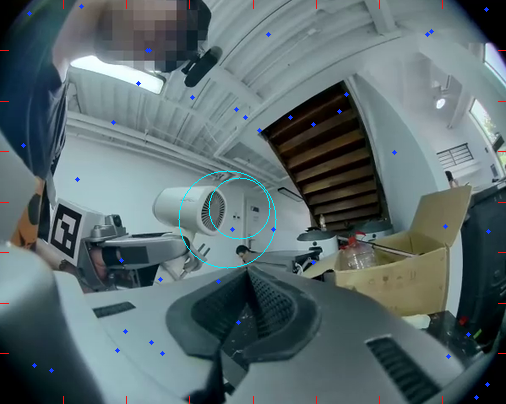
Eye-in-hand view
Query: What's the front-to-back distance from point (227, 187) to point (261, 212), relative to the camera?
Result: approx. 0.46 metres
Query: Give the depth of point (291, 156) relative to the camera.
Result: approx. 1.87 metres
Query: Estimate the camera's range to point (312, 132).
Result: approx. 1.46 metres
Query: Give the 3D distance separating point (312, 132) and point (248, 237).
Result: approx. 2.29 metres
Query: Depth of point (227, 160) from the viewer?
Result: approx. 2.06 metres
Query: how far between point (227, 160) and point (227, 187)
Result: approx. 0.79 metres
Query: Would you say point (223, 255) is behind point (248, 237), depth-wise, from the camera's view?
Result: no
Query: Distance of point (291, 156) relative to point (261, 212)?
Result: approx. 1.68 metres
